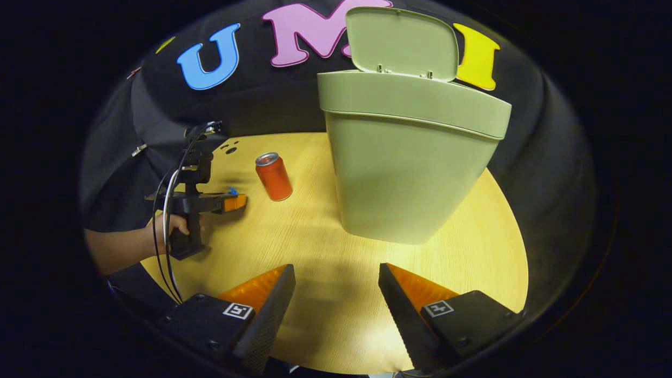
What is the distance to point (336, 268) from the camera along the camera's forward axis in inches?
10.09

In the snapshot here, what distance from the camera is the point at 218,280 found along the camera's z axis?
240mm

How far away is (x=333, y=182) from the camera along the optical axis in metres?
0.425

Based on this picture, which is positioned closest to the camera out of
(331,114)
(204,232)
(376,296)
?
(331,114)

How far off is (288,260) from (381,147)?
25.5 cm

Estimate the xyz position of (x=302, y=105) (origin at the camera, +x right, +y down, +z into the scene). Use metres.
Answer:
(-0.110, -0.319, 0.516)

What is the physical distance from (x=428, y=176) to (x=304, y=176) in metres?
0.347

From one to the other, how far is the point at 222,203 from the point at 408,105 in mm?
327

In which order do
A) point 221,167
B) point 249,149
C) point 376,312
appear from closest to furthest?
point 376,312 → point 221,167 → point 249,149

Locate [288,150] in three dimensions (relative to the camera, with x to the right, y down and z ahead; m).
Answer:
(-0.163, -0.149, 0.567)

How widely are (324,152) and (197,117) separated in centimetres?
68.9

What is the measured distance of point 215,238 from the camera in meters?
0.318

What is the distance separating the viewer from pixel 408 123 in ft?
0.410

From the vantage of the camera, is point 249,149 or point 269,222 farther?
point 249,149

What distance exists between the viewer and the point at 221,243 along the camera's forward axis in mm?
308

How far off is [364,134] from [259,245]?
297 millimetres

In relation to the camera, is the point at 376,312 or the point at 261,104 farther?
the point at 261,104

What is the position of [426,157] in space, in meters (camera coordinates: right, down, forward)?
(0.083, -0.033, 0.143)

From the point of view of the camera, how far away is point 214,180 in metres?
0.498

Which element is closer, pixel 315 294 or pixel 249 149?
pixel 315 294

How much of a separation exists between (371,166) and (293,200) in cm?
26.2

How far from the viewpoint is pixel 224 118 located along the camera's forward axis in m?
0.597

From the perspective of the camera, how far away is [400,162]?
0.158 m
